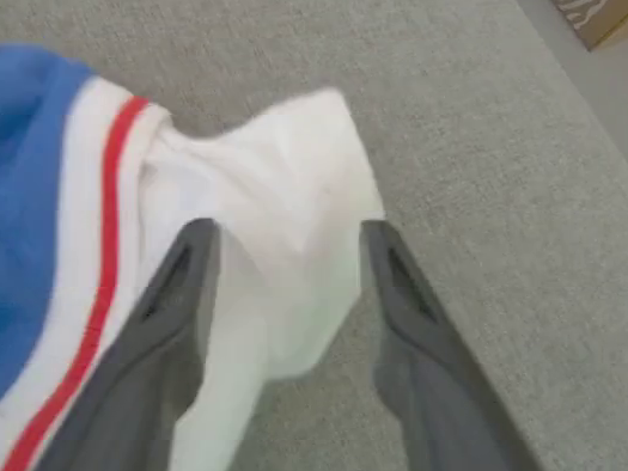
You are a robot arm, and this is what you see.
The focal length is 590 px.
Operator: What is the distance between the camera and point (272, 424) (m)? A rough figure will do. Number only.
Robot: 0.15
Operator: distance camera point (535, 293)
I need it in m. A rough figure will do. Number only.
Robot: 0.18
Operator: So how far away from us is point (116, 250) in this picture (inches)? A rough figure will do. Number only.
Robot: 6
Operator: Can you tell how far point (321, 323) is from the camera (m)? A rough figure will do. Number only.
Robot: 0.15
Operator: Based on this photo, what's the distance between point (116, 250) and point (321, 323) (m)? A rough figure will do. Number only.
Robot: 0.05
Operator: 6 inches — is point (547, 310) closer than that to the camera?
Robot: No
